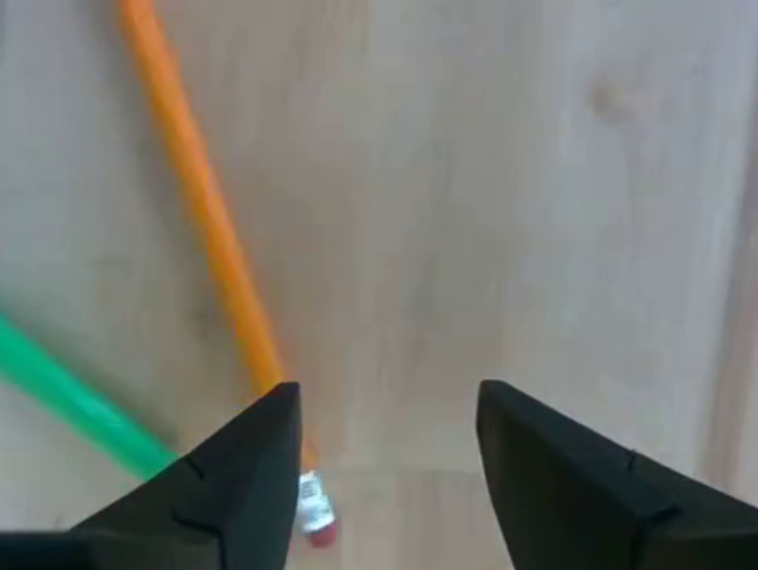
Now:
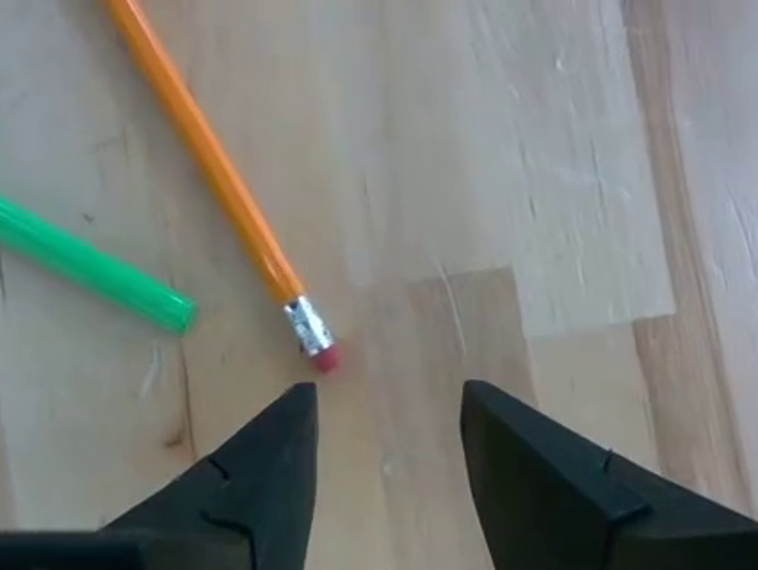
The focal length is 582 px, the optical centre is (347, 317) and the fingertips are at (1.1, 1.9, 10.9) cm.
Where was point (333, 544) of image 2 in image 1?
out of view
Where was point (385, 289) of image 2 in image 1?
[380, 471]
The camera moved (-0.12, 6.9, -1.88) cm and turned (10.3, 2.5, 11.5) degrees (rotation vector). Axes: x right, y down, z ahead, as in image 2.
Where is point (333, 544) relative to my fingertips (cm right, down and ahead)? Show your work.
In image 1: out of view, so can't triangulate
Depth ≈ 14.8 cm
Right of the camera = (x - centre x) * depth / focal length = (333 - 347) * 14.8 / 582 = -0.4 cm
Down from the camera = (y - centre y) * depth / focal length = (544 - 317) * 14.8 / 582 = 5.8 cm
From the fingertips = (right, down, depth) - fingertips = (-0.4, 5.8, 14.8) - (1.1, 1.9, 10.9) = (-1.5, 3.9, 3.9) cm
Would closing now pinch that exact spot? no
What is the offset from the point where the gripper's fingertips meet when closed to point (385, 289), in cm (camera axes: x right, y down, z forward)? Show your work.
In image 1: (380, 471)
Lens distortion: small
Without the rotation = (380, 471) rotated by (-10.3, -2.5, -11.5) degrees = (399, 581)
Parallax in y = 581 - 289 = 292 px
Pixels from centre = 581 - 317 = 264 px
Depth = (focal length * move down - pixels from centre * move ahead) / parallax = (582 * 6.9 - 264 * (-1.88)) / 292 = (4015.8 - (-496.32)) / 292 = 4512.12 / 292 = 15.5 cm
Right of the camera = (x - centre x) * depth / focal length = (385 - 347) * 15.5 / 582 = 1.0 cm
Down from the camera = (y - centre y) * depth / focal length = (289 - 317) * 15.5 / 582 = -0.7 cm
From the fingertips = (right, down, depth) - fingertips = (1.0, -0.7, 15.5) - (1.1, 1.9, 10.9) = (-0.1, -2.6, 4.6) cm
Would closing now pinch that exact spot? no
